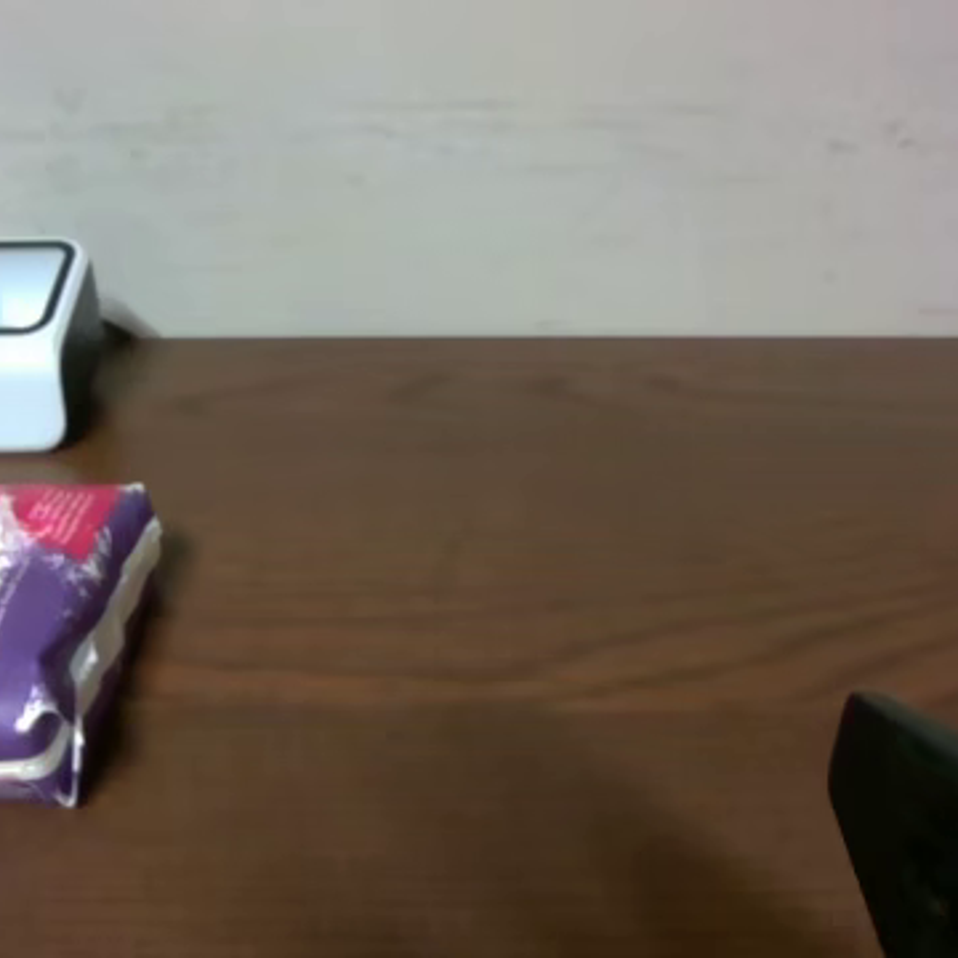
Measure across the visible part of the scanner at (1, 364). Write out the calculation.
Real size ≈ 12.5 cm
Endpoints: (1, 240), (1, 451)
Size in the image = 451 - 240 = 211 px
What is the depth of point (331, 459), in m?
0.47
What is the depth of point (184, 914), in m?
0.25
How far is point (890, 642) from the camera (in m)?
0.35
